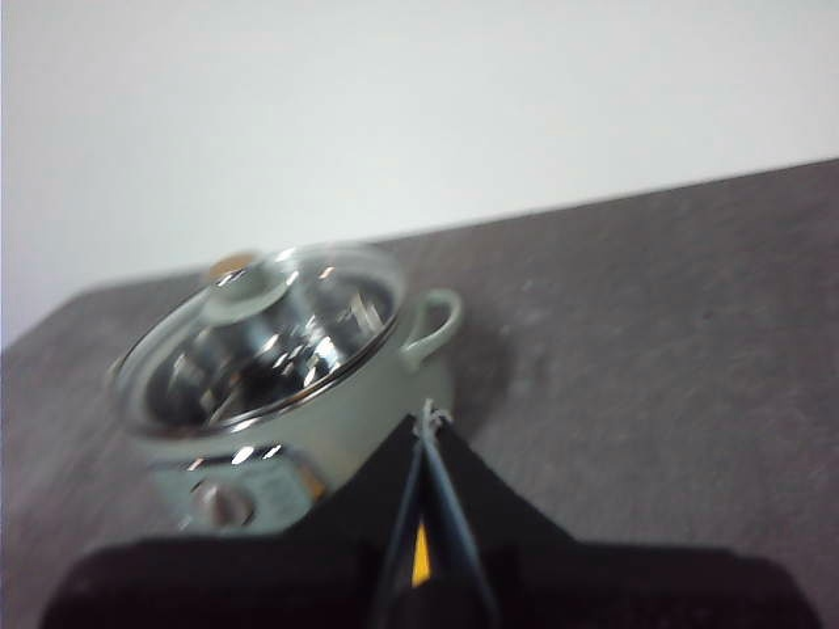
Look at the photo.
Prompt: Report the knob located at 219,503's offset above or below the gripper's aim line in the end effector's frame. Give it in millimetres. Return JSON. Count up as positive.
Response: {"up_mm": -177}

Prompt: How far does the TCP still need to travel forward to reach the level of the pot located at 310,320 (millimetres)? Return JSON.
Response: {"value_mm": 384}

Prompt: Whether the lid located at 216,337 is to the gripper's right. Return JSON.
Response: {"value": false}

